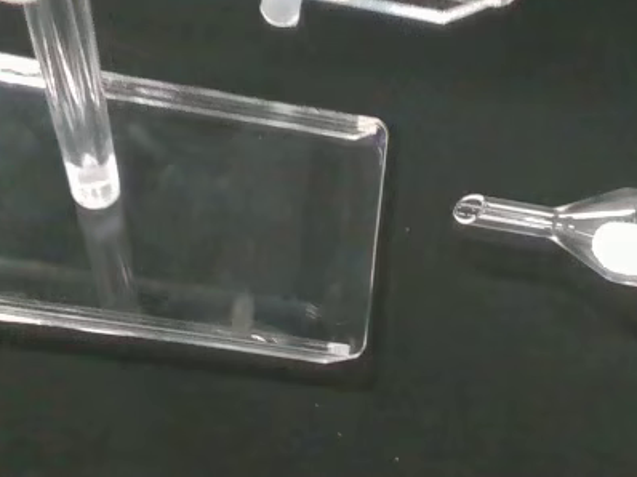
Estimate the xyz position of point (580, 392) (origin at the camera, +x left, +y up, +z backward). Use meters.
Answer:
(-0.092, -0.054, -0.339)

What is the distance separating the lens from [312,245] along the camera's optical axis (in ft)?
1.150

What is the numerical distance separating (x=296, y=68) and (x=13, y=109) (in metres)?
0.105

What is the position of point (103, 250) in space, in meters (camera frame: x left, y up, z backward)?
(0.073, -0.004, -0.341)

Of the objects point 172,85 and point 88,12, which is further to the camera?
point 172,85

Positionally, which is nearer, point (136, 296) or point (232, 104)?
point (136, 296)

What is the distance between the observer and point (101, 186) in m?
0.330

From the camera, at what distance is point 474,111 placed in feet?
1.257

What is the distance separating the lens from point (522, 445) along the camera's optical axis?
0.329 metres

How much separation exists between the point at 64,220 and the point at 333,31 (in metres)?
0.130

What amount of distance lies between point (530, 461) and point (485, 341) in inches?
1.73

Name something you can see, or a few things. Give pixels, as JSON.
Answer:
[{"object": "small clear scoop", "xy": [632, 240]}]

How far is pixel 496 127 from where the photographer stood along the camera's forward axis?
38.1 centimetres

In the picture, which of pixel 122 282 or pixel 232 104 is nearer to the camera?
pixel 122 282

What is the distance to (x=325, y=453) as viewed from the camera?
0.321 meters

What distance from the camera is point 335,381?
1.086ft

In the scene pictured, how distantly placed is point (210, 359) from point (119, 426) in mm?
36

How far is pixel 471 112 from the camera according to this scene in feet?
1.255
